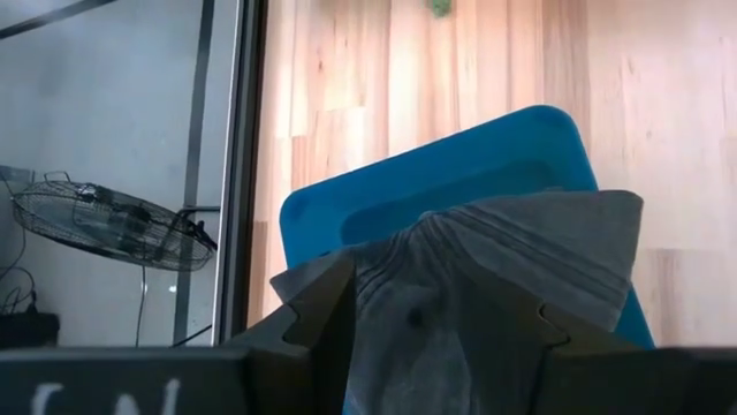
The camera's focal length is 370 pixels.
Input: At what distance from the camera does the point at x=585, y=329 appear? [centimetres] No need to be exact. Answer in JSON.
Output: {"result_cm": 6}
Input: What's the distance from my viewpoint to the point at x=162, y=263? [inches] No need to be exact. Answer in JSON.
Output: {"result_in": 53}
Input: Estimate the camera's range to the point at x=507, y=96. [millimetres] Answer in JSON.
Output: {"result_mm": 268}
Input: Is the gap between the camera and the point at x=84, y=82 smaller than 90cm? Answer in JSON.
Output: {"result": false}
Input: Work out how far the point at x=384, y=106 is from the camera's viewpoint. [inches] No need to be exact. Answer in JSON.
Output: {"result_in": 12}
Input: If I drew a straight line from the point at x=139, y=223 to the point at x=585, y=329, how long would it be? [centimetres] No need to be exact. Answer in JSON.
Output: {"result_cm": 129}
